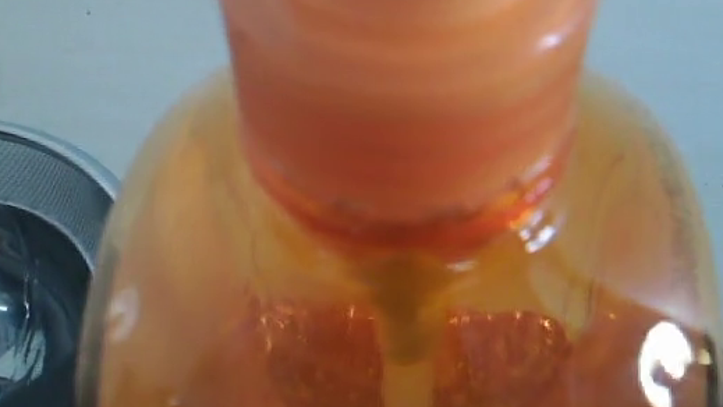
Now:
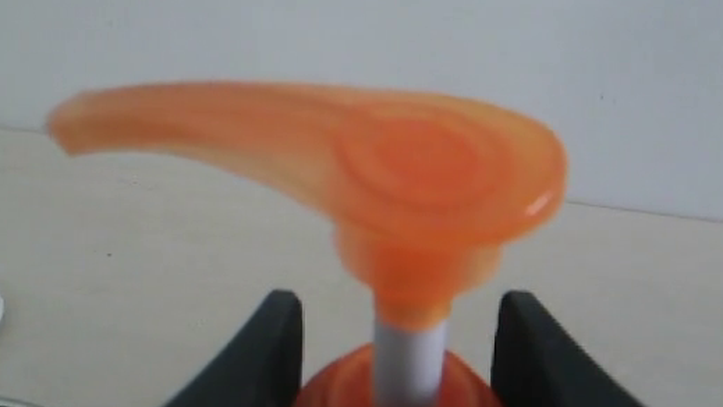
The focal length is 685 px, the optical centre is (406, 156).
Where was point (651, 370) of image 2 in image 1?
[678, 90]
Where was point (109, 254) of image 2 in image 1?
[86, 11]
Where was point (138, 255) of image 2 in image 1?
[118, 11]
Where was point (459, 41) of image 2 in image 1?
out of view
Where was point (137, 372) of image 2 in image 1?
[128, 119]
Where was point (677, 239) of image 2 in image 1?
out of view
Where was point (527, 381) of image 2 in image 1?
on the gripper
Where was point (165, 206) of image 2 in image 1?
out of view
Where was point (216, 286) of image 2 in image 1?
[204, 37]
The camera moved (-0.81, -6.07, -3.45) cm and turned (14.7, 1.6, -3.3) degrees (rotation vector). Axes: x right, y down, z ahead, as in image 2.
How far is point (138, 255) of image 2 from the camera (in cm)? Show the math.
Match in image 1: (118, 11)
Lens distortion: small
Without the rotation = (118, 11) rotated by (-14.7, -1.6, 3.3) degrees = (106, 172)
Disparity in y = 172 - 255 = -83 px
Pixels from centre = 172 - 156 = 16 px
Depth = (focal length * move down - pixels from centre * move ahead) / disparity = (685 * (-6.07) - 16 * (-3.45)) / (-83) = (-4157.95 - (-55.2)) / (-83) = -4102.75 / (-83) = 49.4 cm
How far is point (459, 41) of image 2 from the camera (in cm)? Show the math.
Match in image 1: out of view, so can't triangulate
Depth by eye ≈ 50.4 cm
